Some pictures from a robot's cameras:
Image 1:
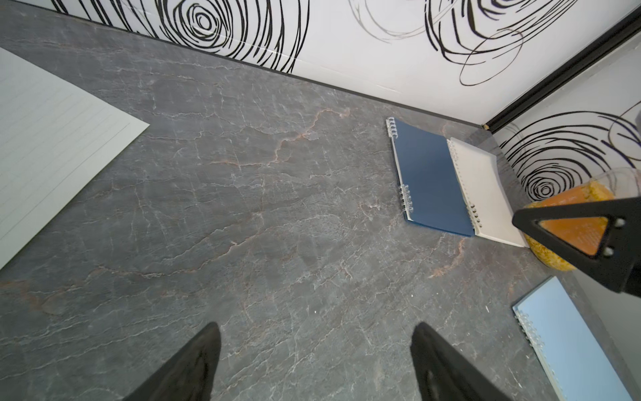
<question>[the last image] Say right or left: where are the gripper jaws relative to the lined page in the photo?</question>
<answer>right</answer>
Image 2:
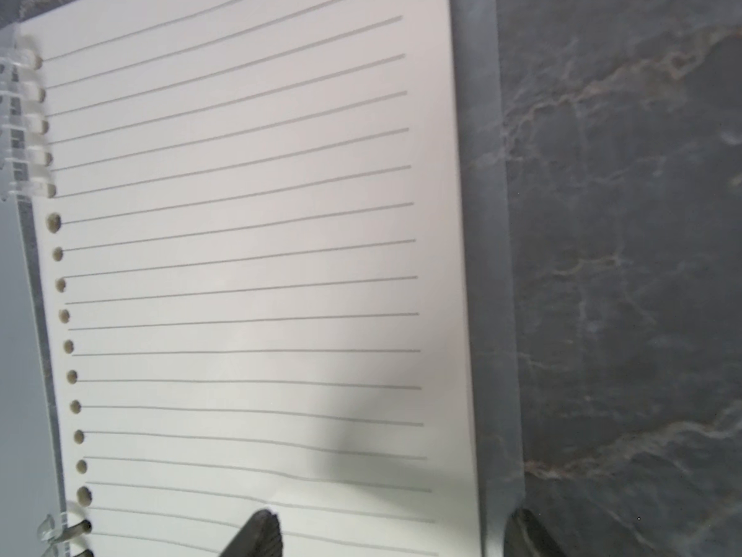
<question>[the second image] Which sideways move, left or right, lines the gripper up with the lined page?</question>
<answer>left</answer>
